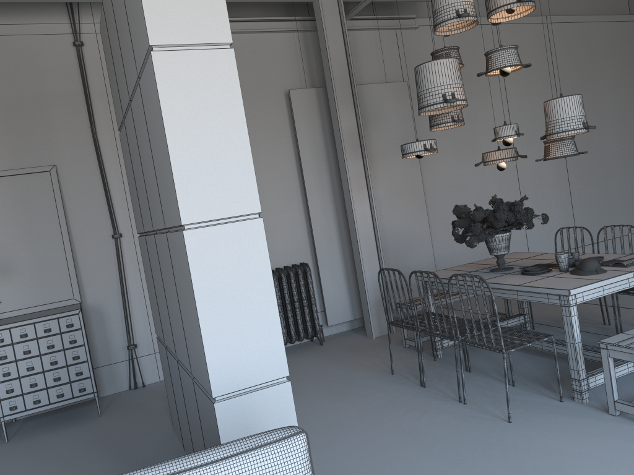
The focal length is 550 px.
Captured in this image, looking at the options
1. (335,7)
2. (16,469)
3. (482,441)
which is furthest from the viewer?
(335,7)

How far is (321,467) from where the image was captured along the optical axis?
341 centimetres

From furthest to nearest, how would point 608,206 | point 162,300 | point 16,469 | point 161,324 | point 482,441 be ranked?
point 608,206
point 16,469
point 161,324
point 162,300
point 482,441

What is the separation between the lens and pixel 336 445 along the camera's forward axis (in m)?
3.68

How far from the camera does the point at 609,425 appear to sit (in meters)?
3.34

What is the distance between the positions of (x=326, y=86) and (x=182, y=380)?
3942mm

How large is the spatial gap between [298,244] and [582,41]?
18.9 ft

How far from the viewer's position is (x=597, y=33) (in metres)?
8.72

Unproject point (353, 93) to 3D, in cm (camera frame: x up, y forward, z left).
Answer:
(164, 624, -41)

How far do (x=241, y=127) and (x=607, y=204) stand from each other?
7921 mm

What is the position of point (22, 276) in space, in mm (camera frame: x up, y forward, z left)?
(-377, 5353, 2870)

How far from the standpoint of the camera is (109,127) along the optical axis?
5796 mm

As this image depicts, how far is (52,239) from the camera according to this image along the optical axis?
18.0ft

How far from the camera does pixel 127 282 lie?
19.2ft

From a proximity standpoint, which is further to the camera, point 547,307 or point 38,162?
point 547,307

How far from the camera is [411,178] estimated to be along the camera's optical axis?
709cm

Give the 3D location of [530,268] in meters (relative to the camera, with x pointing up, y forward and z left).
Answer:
(-0.25, 4.47, -1.74)

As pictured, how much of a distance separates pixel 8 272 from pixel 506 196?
636cm

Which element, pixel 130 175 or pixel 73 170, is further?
pixel 73 170

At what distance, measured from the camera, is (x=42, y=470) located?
13.4 ft

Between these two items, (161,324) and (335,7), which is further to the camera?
(335,7)

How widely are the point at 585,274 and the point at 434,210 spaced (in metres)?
3.54

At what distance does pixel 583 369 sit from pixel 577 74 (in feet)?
20.8
